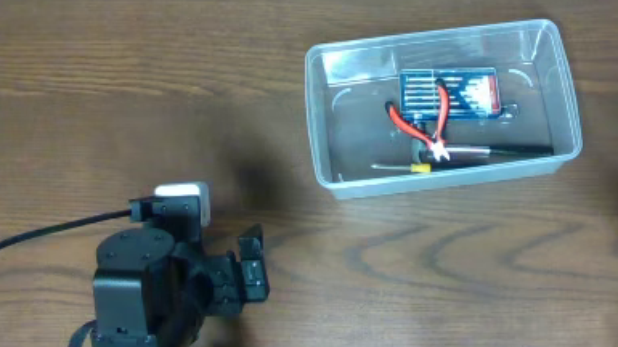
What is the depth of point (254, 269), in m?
0.683
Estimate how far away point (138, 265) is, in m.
0.533
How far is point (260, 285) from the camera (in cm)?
69.0
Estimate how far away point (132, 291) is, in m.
0.523
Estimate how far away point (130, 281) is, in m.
0.522
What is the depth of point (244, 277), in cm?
68.7
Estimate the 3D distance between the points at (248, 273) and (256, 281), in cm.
1.1
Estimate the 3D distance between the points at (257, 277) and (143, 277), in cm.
17.0
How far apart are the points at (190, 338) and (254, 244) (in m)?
0.105
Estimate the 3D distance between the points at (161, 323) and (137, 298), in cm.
4.7
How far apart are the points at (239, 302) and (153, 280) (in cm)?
14.3
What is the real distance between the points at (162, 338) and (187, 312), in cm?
4.1
